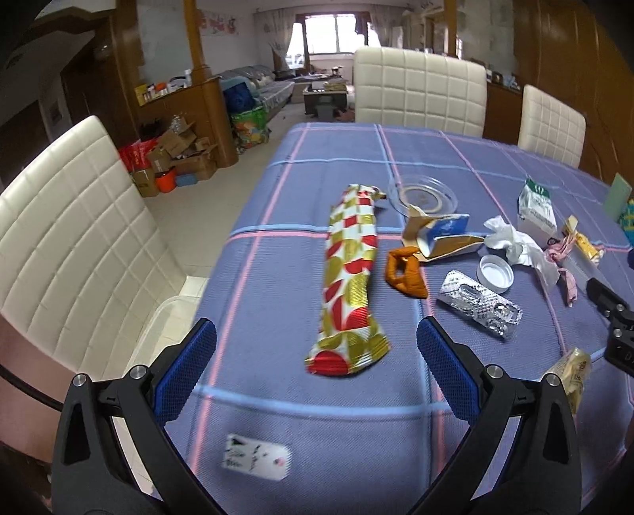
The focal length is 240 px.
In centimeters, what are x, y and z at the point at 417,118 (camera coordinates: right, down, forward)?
(28.0, -37.5, 55.6)

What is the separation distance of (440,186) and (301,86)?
4.484 meters

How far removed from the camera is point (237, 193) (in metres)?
1.751

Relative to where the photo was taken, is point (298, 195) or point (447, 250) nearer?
point (447, 250)

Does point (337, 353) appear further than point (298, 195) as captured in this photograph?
No

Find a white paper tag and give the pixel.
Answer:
(256, 462)

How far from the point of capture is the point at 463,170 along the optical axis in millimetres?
329

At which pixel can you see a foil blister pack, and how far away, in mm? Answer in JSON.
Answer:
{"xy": [480, 303], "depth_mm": 151}

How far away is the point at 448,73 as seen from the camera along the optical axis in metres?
0.451

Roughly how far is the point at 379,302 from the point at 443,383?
111 mm

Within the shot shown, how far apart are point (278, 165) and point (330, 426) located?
347 mm

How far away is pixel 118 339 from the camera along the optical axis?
36.0 cm

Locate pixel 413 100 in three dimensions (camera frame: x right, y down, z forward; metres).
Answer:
(0.261, -0.416, 0.525)

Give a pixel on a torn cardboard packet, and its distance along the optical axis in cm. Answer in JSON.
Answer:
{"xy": [440, 236], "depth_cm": 21.5}

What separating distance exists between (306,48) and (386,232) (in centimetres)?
598.4

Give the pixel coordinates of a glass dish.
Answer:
(424, 194)

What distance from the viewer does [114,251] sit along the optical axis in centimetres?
36.3

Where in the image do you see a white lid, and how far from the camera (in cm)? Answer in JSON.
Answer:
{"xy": [494, 273], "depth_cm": 18.6}

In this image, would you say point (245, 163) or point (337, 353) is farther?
point (245, 163)

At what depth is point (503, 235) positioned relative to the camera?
176mm

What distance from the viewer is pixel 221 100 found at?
1.714m

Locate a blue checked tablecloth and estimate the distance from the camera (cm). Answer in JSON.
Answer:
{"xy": [325, 416], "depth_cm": 13.0}

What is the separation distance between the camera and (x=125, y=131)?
5.410ft
